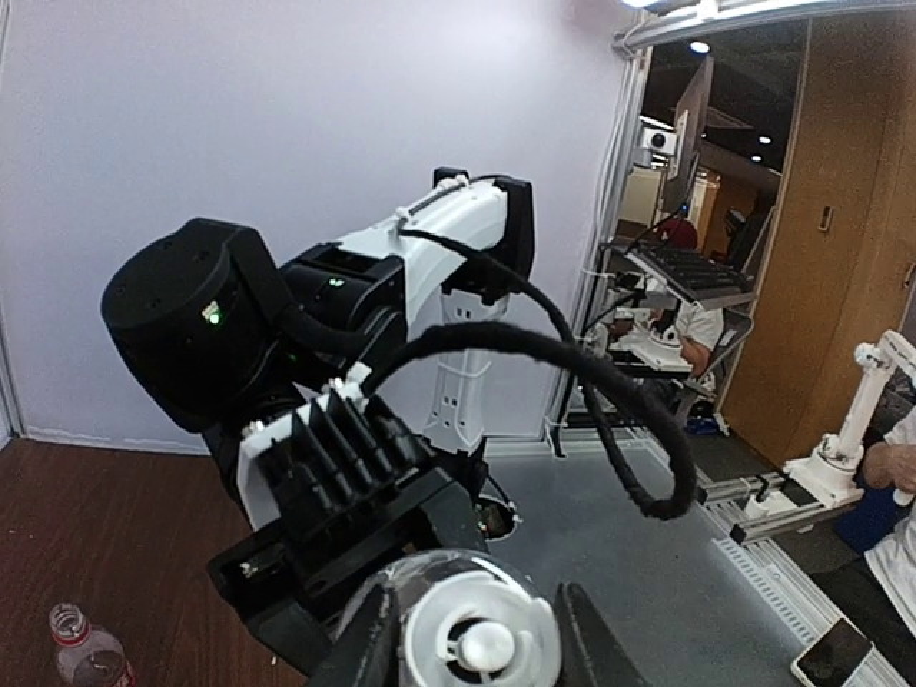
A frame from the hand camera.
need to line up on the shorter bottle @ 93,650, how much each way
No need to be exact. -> 0.28 meters left, 0.21 meters down
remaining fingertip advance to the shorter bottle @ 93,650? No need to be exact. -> 0.06 meters
